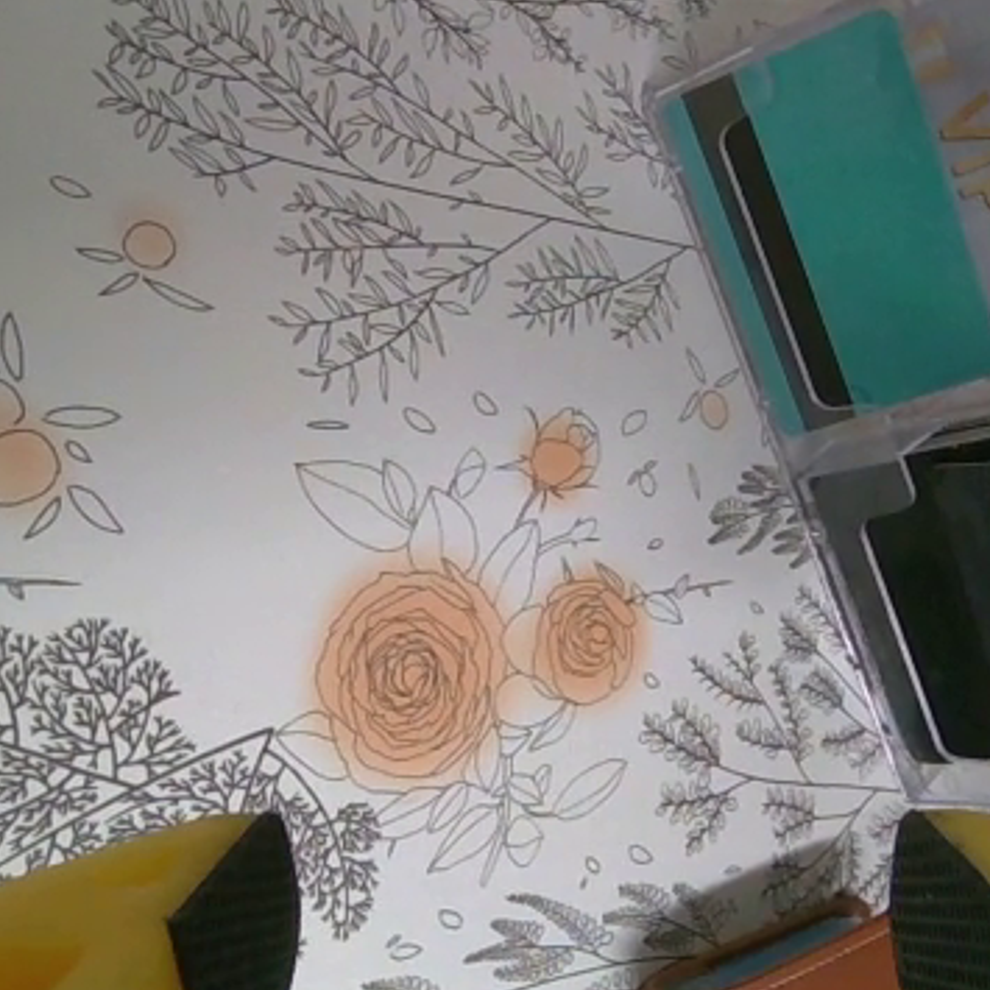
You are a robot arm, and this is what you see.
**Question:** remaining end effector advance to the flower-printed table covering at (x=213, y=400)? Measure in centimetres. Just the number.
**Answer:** 10.1

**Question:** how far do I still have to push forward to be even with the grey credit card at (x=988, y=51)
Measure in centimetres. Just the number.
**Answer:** 18.3

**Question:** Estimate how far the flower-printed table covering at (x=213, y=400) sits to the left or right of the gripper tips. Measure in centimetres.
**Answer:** 6.3 left

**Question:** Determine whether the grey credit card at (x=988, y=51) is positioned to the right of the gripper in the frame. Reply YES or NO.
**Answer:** YES

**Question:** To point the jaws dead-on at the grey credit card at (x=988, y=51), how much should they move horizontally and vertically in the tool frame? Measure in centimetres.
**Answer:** 8.8 right / 5.0 up

